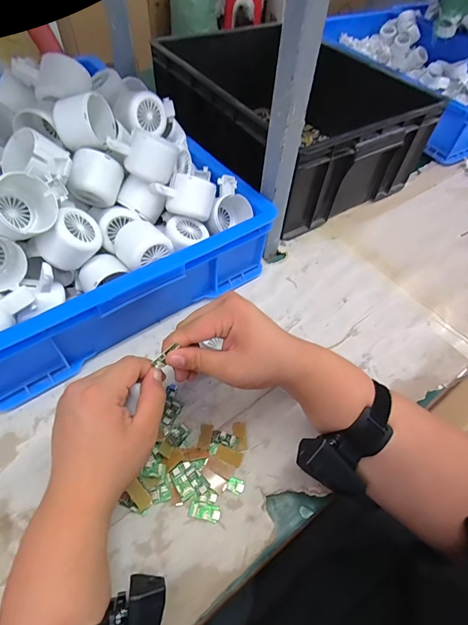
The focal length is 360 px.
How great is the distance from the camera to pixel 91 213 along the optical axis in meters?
0.459

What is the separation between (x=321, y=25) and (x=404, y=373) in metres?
0.408

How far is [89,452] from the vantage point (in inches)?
10.67

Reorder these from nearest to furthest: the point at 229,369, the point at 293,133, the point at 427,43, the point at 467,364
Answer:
the point at 229,369 < the point at 293,133 < the point at 467,364 < the point at 427,43

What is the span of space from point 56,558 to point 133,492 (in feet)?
0.391

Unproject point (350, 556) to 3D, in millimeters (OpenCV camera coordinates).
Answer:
(137, 286, 418)

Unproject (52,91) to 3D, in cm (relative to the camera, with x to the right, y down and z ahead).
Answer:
(-21.2, -25.7, 41.6)

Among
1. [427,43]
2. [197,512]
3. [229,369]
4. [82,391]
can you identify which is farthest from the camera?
[427,43]

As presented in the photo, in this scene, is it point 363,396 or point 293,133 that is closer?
point 363,396

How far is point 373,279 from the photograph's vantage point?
586 mm

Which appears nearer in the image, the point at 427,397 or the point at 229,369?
the point at 229,369

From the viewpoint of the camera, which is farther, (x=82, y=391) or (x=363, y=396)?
(x=363, y=396)

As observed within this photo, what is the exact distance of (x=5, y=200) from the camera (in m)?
0.373

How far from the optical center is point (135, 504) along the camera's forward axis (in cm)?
36.4

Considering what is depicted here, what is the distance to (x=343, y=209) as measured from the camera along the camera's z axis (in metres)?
0.692

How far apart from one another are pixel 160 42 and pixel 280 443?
2.459 ft

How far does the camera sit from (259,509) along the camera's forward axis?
0.370 metres

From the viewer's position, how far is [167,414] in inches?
16.64

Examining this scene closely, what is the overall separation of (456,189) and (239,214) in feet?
1.851

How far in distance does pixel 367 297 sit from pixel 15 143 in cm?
50.7

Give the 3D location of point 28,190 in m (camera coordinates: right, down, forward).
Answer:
(-0.221, -0.131, 0.383)

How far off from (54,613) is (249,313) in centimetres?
25.8

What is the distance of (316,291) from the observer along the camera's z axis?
56.0 centimetres
